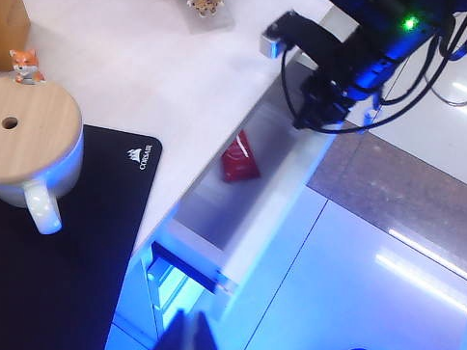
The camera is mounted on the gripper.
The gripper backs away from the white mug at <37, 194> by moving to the right.
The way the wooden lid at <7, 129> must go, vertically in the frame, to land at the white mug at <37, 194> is down.
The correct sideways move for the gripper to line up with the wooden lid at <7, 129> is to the left.
